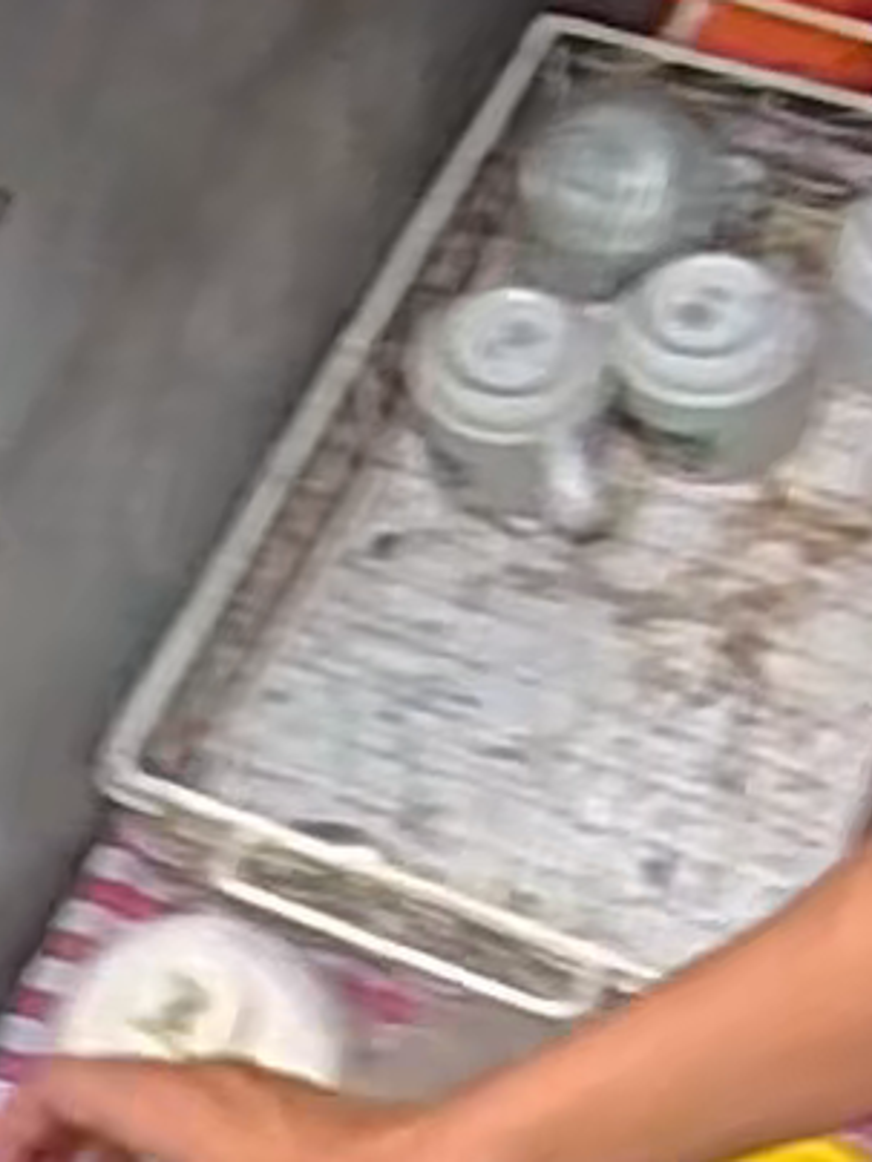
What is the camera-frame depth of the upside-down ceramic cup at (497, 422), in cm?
88.8
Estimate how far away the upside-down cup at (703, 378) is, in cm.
88.7
